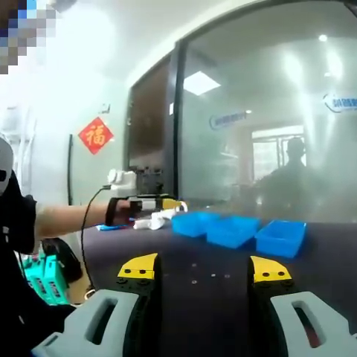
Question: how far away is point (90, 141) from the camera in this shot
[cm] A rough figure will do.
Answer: 158 cm

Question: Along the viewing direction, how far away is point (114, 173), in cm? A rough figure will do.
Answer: 37 cm

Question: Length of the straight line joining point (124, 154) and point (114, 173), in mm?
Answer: 1550 mm

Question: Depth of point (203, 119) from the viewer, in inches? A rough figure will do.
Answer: 36 in

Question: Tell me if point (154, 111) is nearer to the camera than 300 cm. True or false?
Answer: True

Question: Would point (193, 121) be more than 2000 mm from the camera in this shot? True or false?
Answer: False

